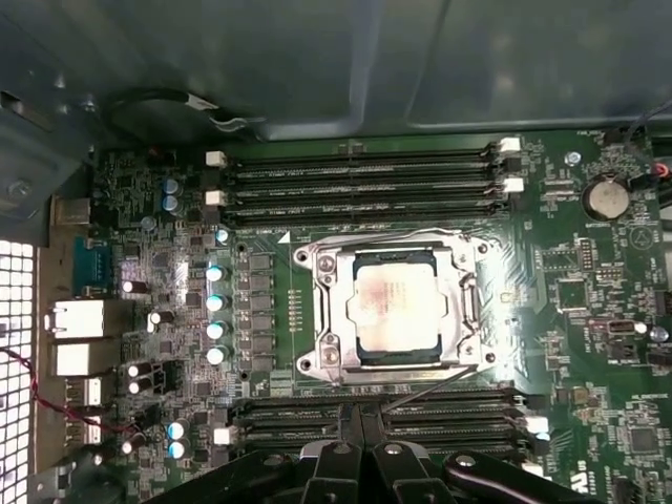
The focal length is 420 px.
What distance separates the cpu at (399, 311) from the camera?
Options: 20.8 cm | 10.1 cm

20.8 cm

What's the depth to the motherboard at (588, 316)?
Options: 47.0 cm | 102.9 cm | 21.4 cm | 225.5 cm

21.4 cm

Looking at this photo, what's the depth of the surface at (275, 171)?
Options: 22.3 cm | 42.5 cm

22.3 cm

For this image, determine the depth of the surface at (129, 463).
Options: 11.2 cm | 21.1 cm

21.1 cm

